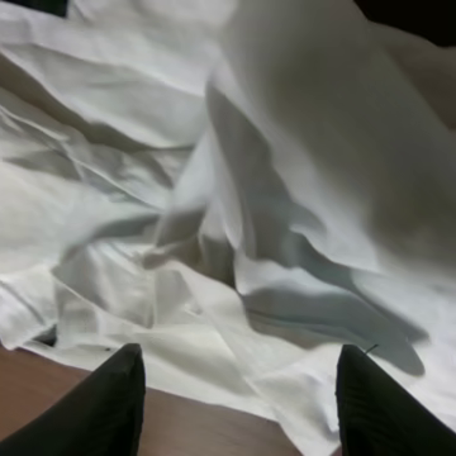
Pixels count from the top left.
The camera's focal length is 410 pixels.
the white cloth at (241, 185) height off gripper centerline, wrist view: Up 31mm.
